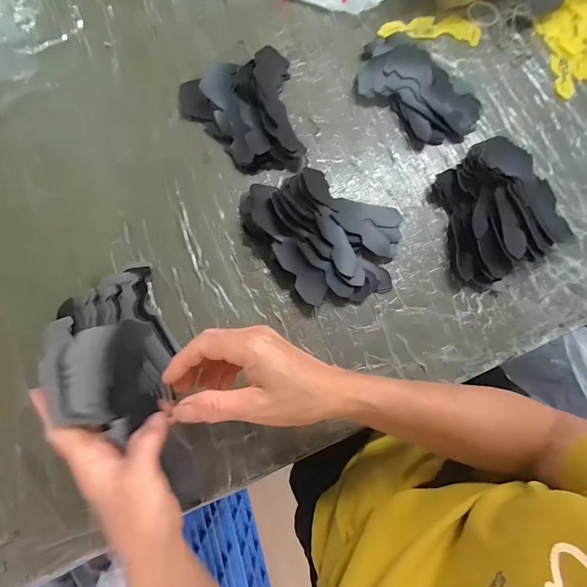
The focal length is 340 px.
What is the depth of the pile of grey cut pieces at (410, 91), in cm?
46.0
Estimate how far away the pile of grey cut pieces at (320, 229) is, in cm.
40.4
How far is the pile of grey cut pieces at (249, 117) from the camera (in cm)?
44.1
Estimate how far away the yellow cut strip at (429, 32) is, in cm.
49.4
